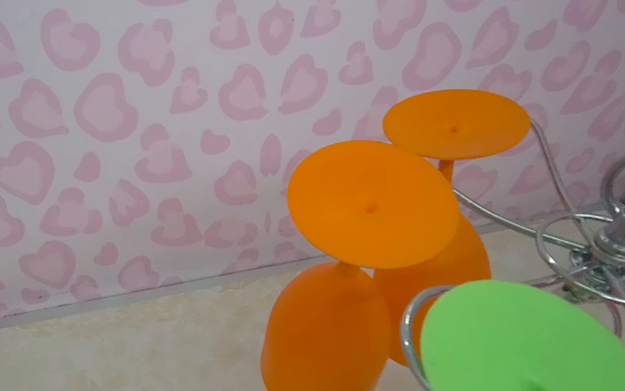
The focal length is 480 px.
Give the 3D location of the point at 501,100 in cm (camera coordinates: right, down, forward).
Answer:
(10.6, -4.9, 34.0)

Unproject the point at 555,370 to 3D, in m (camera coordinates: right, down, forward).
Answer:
(0.075, 0.054, 0.174)

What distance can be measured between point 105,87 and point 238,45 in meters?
0.151

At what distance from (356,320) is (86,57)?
385mm

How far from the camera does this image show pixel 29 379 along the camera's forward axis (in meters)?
0.491

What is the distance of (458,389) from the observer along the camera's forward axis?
15.5cm

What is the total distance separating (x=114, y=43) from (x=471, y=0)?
0.402 metres

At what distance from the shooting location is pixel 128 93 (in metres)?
0.523

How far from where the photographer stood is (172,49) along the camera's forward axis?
20.56 inches

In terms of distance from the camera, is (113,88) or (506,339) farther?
(113,88)

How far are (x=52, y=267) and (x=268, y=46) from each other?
37.5 cm

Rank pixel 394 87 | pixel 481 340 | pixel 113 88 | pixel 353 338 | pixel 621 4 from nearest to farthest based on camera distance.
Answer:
pixel 481 340
pixel 353 338
pixel 113 88
pixel 394 87
pixel 621 4

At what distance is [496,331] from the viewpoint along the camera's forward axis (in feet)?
0.584

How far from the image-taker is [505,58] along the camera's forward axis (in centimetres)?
70.3

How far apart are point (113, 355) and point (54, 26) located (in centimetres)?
35.0

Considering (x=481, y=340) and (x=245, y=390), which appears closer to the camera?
(x=481, y=340)

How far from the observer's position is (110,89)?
0.512 meters

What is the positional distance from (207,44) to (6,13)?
0.205 meters

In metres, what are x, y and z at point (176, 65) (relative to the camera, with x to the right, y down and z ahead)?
(-0.152, -0.132, 0.532)

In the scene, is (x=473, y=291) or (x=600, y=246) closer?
(x=473, y=291)

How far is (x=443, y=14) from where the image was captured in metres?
0.637

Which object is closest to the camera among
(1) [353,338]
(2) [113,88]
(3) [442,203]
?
(3) [442,203]

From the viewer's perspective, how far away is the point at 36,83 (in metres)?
0.475
